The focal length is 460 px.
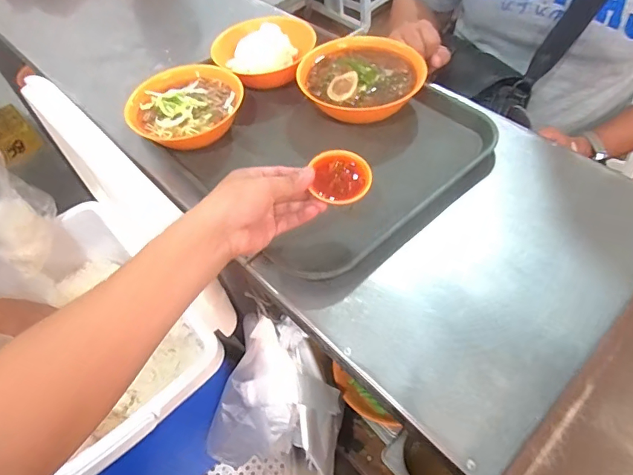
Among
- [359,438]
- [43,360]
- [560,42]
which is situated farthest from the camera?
[359,438]

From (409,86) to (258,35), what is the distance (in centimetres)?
24.2

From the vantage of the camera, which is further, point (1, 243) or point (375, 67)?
point (1, 243)

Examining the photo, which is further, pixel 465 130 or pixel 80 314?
pixel 465 130

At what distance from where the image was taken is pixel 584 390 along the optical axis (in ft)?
1.306

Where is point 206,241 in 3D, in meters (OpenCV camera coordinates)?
(-0.097, 0.003, 0.416)

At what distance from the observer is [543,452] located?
37.4cm

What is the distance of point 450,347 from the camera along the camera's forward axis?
1.485 ft

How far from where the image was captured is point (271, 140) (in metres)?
0.652

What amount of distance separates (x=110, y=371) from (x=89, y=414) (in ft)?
0.100

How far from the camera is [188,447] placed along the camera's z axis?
937 millimetres

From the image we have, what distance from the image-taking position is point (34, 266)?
0.819 metres

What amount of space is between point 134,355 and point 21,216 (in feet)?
1.828

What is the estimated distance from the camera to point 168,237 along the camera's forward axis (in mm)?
407

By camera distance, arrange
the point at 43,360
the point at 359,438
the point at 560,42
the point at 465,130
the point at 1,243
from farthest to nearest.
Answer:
the point at 359,438, the point at 1,243, the point at 560,42, the point at 465,130, the point at 43,360

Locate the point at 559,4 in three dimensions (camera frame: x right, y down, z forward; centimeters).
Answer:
(36.3, -34.7, 67.5)

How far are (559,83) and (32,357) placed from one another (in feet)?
2.630

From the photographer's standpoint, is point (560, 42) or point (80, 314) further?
point (560, 42)

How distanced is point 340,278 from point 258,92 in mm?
330

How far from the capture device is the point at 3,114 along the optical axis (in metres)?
2.173

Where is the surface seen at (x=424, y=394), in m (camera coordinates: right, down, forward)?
(0.101, 0.147, 0.429)

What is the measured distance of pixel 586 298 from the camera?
45.7 centimetres

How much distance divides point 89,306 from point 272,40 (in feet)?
1.618
